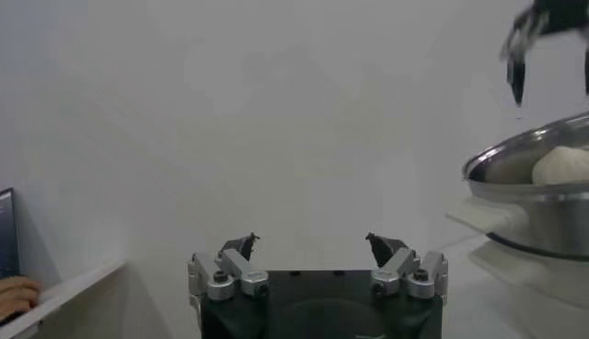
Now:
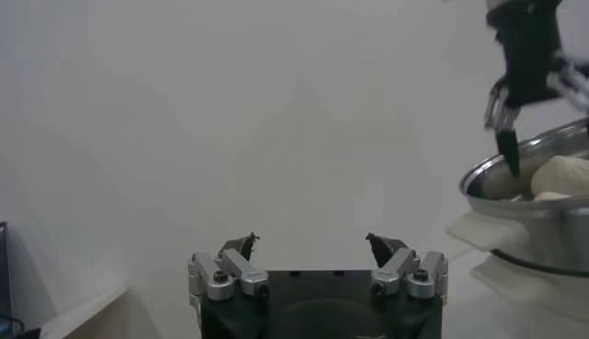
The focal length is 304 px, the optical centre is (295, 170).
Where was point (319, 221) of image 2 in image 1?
[320, 204]
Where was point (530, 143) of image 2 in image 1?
[535, 133]
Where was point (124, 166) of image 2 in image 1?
[128, 140]
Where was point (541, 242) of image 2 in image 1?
[540, 226]
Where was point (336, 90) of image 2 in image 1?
[343, 73]
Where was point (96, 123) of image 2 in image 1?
[100, 96]
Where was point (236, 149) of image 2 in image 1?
[240, 128]
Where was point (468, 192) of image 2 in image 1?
[470, 177]
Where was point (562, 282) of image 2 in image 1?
[558, 266]
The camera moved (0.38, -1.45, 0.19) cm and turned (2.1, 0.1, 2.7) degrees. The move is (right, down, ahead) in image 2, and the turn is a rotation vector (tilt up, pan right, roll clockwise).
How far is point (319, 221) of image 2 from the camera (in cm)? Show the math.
Match in image 1: (320, 204)
Lens distortion: small
Without the rotation = (320, 204) rotated by (-2.1, -0.1, -2.7) degrees = (321, 214)
Shift in y = 214 - 221 = -7 px, too small to triangulate
Depth ~ 65.2 cm
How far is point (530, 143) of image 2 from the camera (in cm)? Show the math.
Match in image 1: (535, 133)
Lens distortion: small
Without the rotation = (535, 133) rotated by (-2.1, -0.1, -2.7) degrees = (531, 133)
Shift in y = 133 - 143 = -10 px
Pixels from centre = 133 - 170 = -37 px
Depth = (focal length * move down - pixels from centre * move ahead) / shift = (304 * (-1.45) - (-37) * 0.19) / (-10) = (-440.8 - (-7.03)) / (-10) = -433.77 / (-10) = 43.4 cm
